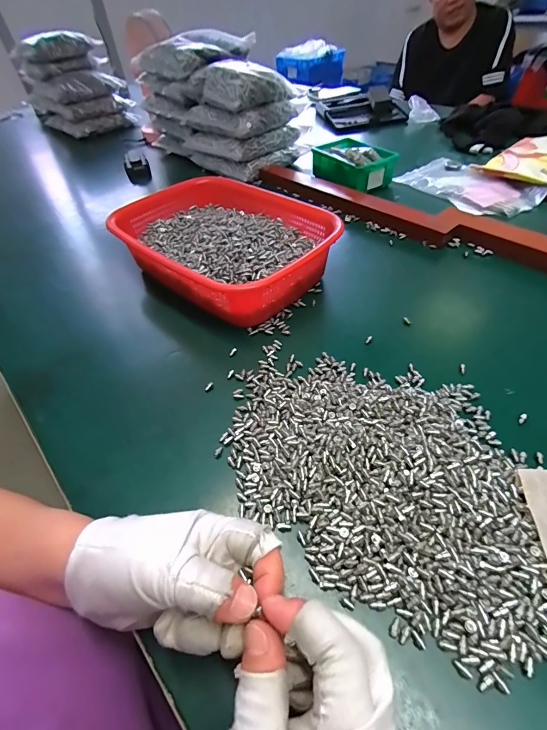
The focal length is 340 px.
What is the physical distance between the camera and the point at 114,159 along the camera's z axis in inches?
39.46

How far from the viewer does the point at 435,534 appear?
236mm

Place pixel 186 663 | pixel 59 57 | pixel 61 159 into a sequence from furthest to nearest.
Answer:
pixel 61 159 > pixel 59 57 > pixel 186 663

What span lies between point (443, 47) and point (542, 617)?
2.105 metres

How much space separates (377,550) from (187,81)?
2.676 ft

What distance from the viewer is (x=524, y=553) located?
0.739ft

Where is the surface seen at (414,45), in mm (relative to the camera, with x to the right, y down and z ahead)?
(644, -1464, 1551)

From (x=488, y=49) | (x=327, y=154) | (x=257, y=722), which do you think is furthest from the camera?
(x=488, y=49)

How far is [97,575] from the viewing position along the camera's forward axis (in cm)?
18.1

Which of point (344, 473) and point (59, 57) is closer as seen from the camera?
point (344, 473)

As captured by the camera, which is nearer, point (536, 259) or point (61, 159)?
point (536, 259)

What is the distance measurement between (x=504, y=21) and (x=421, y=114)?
3.329ft

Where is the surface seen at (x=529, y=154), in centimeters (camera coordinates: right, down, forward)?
(52.4, -43.2, 69.6)

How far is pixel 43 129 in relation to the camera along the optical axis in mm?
1010

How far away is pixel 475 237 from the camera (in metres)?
0.492

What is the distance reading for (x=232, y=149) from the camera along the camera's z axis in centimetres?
65.6

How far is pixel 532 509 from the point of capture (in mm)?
236

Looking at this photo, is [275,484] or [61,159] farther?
[61,159]

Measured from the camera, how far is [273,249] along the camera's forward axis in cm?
43.2

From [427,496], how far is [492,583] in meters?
0.060

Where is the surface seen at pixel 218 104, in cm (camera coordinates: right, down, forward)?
(-10.5, -49.0, 63.7)

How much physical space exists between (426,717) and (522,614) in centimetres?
8.1

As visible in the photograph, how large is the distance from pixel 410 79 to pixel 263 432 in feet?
6.596
